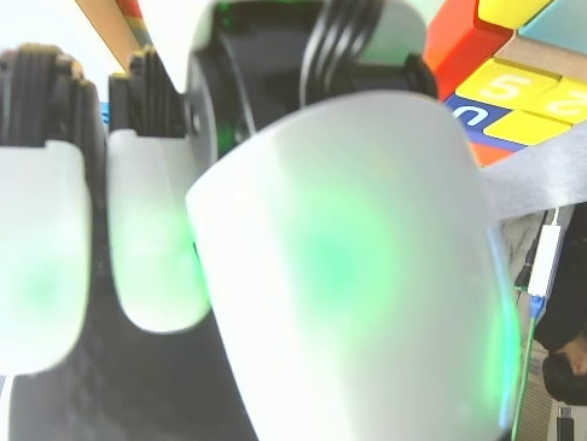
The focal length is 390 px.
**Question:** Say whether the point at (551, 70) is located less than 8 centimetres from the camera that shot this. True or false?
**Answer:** false

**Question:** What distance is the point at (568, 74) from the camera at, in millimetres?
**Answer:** 139

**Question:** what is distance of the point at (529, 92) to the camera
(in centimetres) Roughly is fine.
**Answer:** 15

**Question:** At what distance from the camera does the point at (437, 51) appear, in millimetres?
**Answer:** 157

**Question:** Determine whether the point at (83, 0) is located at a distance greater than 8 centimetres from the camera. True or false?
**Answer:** true

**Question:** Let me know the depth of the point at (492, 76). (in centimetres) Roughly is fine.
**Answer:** 15

